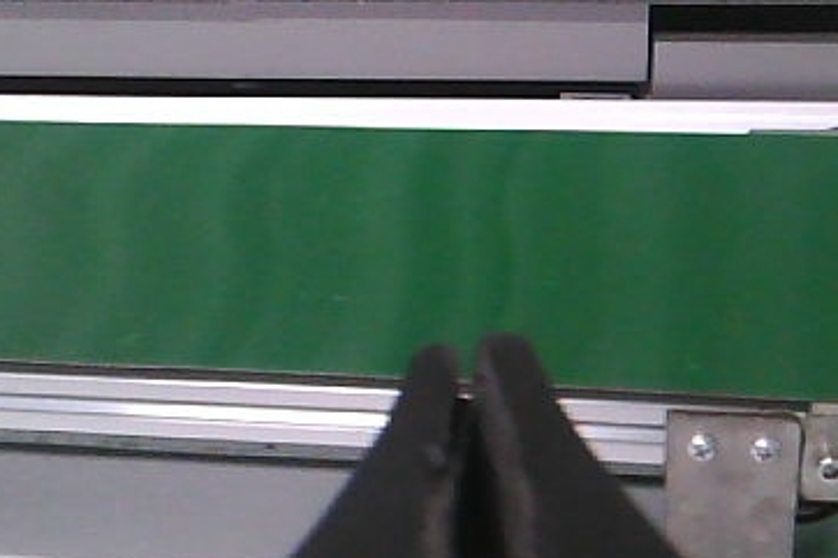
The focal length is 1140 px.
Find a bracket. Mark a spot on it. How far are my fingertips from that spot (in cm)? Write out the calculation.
Where the fingertips would meet: at (489, 431), depth ~ 11.7 cm
Bracket: at (732, 464), depth ~ 29.2 cm
Forward = object depth - fingertip depth = 29.2 - 11.7 = 17.5 cm
Right of the fingertips ~ 6.7 cm
Down from the fingertips ~ 5.6 cm
Distance = sqrt(forward**2 + right**2 + down**2) = sqrt(17.5**2 + 6.7**2 + 5.6**2) = 19.6 cm
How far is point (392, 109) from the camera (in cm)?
62.0
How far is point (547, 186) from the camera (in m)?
0.392
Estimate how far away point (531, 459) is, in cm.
8.8
